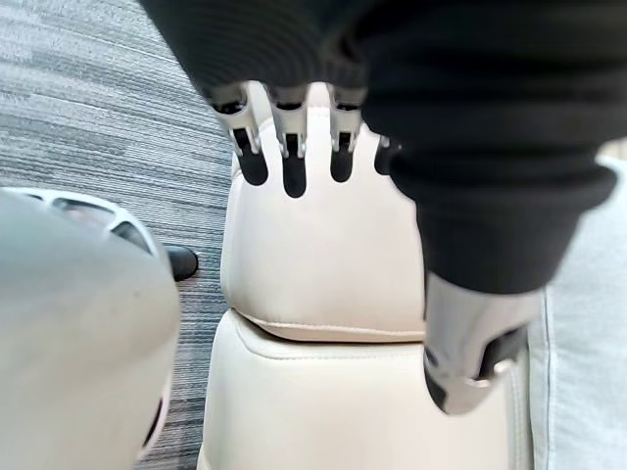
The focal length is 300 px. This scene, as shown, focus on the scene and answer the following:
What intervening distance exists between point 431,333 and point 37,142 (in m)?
0.67

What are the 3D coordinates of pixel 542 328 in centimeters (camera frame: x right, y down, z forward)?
(24.4, 9.4, 32.9)

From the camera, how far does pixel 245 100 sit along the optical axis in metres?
0.11

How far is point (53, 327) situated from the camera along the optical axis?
0.15 meters

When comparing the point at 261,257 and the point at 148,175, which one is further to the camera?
the point at 148,175

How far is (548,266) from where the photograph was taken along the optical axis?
0.06 meters

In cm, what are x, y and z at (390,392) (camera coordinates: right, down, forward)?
(5.9, 12.7, 25.4)

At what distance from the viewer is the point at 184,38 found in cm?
6.1

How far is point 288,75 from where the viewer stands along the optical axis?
0.07m

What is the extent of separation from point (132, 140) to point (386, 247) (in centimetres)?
53.0

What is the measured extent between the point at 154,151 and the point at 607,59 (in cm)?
64.2

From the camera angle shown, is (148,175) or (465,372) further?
(148,175)

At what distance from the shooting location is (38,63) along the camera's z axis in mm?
500

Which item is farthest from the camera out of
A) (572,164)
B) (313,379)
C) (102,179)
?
(102,179)

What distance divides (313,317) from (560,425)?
0.29 metres

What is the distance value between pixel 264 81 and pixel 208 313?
1.916 ft

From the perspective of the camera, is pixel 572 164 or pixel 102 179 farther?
pixel 102 179

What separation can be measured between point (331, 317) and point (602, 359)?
0.863 feet

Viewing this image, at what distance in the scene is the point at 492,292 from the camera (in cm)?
6.7

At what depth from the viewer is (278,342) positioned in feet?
0.86

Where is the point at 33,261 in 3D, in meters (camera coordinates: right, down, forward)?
(-0.146, 0.009, 0.152)

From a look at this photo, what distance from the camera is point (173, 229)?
56.3 cm

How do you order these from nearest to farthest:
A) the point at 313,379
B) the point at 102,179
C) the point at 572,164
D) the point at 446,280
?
the point at 572,164 → the point at 446,280 → the point at 313,379 → the point at 102,179
